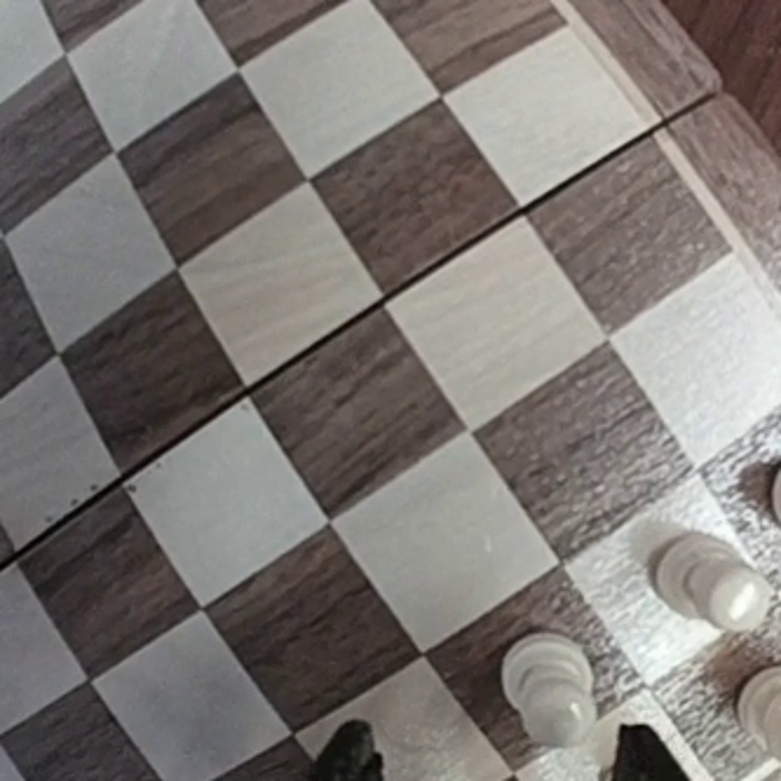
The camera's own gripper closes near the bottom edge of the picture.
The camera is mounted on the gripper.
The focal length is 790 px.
Is the separation between the checkered wooden board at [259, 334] and the tool tip below 2 in? (yes/no)
no
